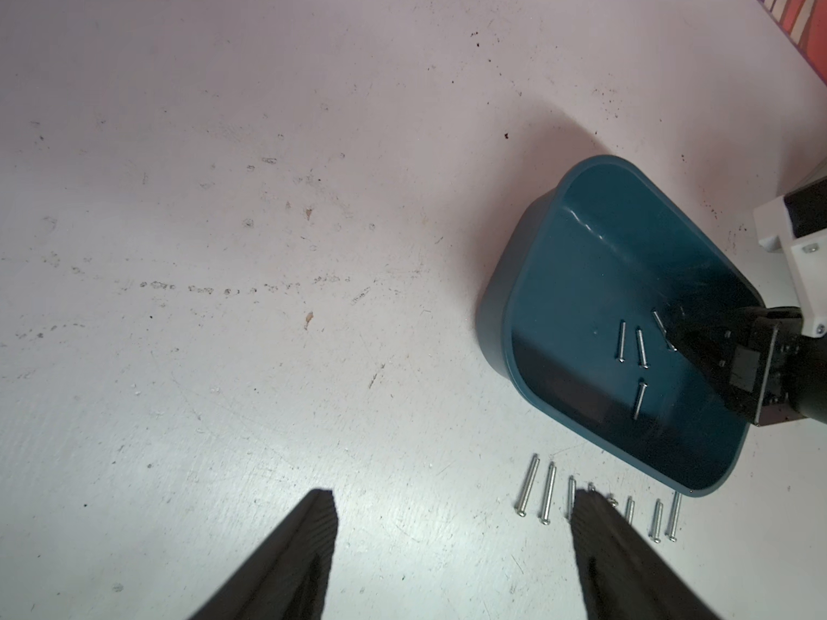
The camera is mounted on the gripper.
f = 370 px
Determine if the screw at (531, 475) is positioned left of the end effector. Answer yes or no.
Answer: no
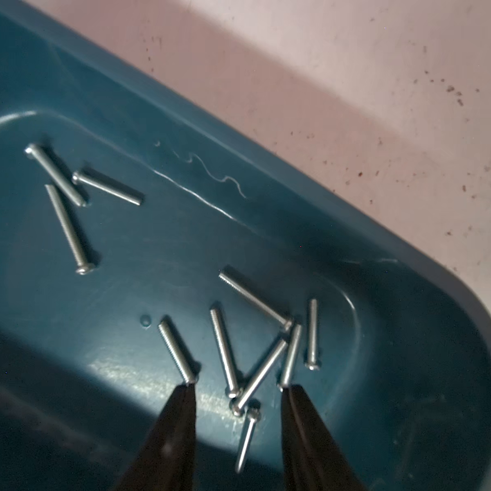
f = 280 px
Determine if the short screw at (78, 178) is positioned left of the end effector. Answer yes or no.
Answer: yes
